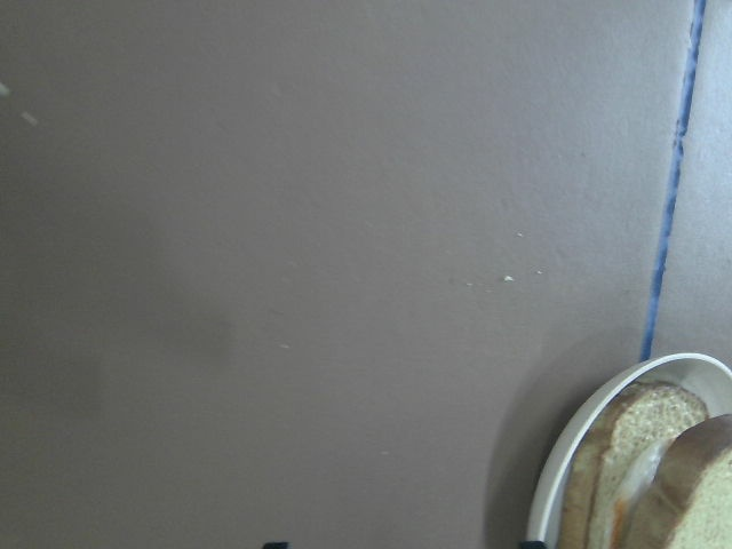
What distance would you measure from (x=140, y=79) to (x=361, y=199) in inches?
3.98

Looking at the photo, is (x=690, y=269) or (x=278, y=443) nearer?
(x=278, y=443)

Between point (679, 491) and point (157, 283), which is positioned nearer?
point (157, 283)

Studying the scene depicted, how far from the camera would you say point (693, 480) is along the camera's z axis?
0.254 m

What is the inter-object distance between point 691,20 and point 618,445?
10.33 inches

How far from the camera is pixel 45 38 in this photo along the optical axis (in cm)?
18.4

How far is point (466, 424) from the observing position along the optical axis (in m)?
0.282

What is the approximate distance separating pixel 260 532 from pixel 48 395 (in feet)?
0.354

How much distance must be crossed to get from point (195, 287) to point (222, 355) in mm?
31

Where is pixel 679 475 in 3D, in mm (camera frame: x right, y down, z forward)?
(153, 96, 258)

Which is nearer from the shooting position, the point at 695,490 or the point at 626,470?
the point at 695,490

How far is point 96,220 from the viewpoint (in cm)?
19.6

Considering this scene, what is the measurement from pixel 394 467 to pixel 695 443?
15.1 cm

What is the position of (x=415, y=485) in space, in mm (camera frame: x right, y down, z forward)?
(25, 106, 272)

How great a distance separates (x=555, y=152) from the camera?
0.290 meters

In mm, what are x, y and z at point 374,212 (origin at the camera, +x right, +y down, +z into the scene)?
(4, -30, 246)

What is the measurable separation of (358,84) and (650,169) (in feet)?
0.653

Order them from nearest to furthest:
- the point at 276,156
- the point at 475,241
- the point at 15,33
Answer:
the point at 15,33
the point at 276,156
the point at 475,241

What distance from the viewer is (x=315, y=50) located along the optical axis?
22.6 centimetres

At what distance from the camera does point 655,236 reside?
33.3cm

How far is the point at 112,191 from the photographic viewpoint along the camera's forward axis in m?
0.198

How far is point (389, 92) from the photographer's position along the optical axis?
243 millimetres

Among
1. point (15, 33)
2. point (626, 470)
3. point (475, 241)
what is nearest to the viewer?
point (15, 33)
